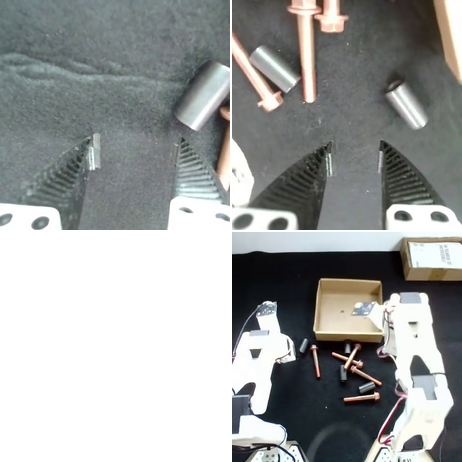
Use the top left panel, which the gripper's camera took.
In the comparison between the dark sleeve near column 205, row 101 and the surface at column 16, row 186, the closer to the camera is the dark sleeve near column 205, row 101.
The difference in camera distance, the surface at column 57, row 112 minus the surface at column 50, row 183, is 1.7in.
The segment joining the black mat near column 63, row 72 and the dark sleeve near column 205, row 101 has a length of 3.2in.
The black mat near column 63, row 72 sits 5.0in from the camera.
